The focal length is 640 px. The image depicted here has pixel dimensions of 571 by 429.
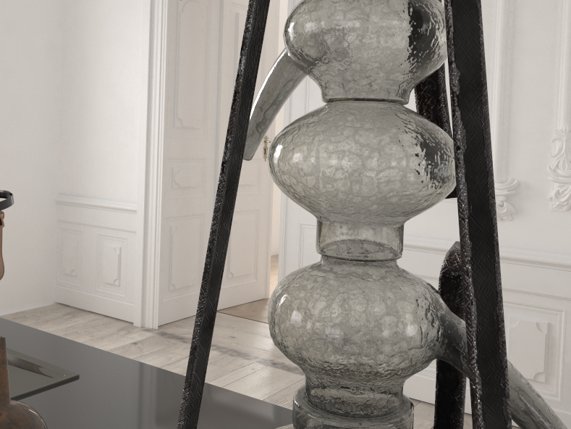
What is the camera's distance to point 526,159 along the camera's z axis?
9.56ft

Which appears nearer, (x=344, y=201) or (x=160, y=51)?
(x=344, y=201)

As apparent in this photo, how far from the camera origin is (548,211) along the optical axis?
2.88 m

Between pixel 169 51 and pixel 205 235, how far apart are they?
1338 millimetres

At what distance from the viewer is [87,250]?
181 inches

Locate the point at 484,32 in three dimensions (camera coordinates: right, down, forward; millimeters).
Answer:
(933, -849, 2966)

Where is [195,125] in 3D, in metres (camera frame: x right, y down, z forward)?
(-0.63, -0.62, 4.42)

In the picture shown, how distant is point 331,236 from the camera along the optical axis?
0.35 metres

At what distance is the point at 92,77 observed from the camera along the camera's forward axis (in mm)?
4485

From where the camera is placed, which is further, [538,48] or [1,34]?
[1,34]

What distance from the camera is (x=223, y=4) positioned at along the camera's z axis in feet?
14.9

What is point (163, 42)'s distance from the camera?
4080 mm

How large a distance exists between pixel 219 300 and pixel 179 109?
1464mm

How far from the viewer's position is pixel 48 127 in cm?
461

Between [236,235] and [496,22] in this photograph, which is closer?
[496,22]

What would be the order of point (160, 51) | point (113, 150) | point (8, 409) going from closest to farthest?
point (8, 409), point (160, 51), point (113, 150)

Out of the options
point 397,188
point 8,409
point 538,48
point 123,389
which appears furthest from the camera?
point 538,48

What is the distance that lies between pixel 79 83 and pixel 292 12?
180 inches

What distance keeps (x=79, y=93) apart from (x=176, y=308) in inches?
67.1

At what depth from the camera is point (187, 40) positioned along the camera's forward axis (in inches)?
168

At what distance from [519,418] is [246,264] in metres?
4.68

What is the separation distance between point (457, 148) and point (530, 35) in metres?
2.87

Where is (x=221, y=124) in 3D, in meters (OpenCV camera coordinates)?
(-0.47, -0.66, 4.64)
